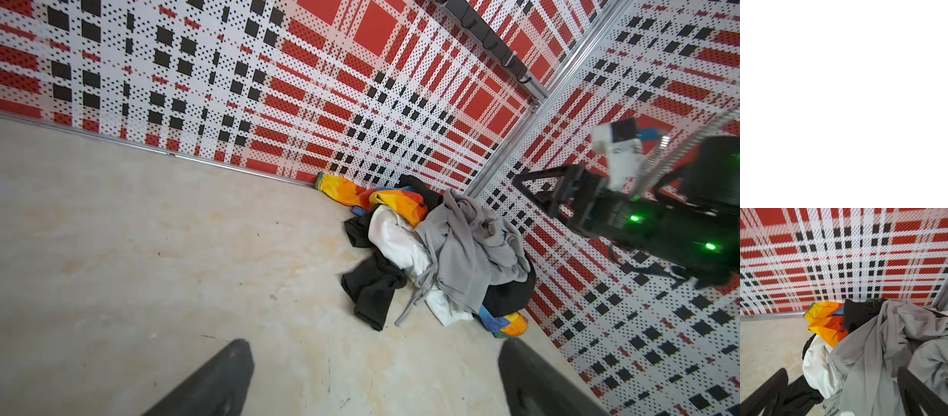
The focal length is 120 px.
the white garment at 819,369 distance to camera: 28.2 cm
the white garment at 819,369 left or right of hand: left
